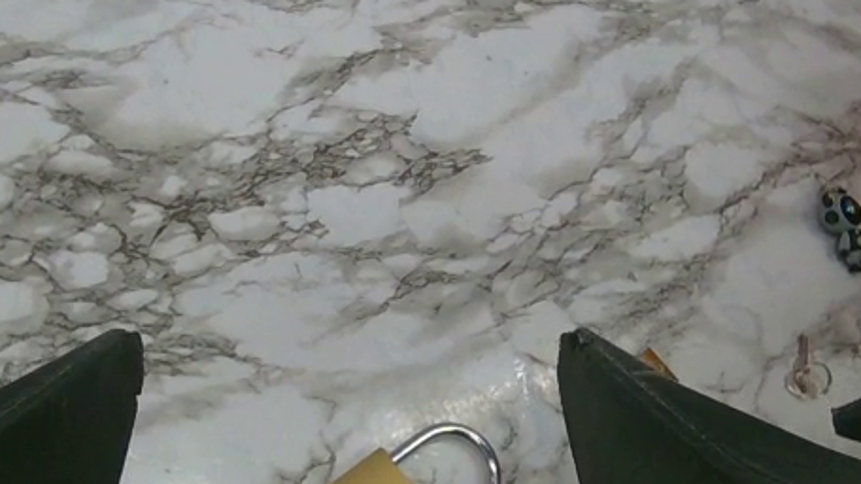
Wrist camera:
If the gripper were to line up with the small silvery key near (805, 367), would it shift left or right? Use a full sentence. If it isn't there, say 'missing'. Answer: To grasp the small silvery key near (805, 367), the jaws have to slide right.
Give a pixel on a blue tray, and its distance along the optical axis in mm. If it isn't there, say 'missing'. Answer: missing
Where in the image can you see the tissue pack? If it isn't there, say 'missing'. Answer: missing
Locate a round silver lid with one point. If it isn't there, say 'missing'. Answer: missing
